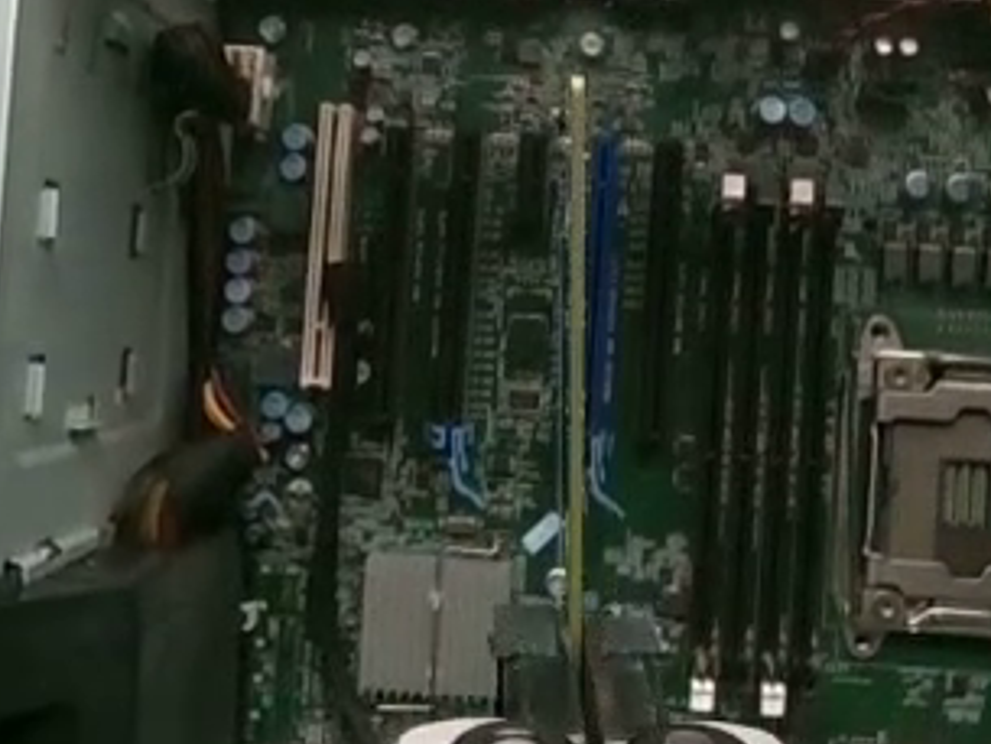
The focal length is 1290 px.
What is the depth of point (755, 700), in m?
0.37
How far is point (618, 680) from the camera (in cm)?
13.2
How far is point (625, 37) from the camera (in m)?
0.40
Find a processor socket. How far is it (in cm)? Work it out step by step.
Position in the image: (979, 472)
Edge pixels: (970, 634), (974, 358)
Span in the image = √((974 − 970)² + (634 − 358)²) = 276 px
Real span ≈ 8.2 cm
Distance = focal length × real span ÷ span in the image = 1290 × 8.2 ÷ 276 = 38.3 cm
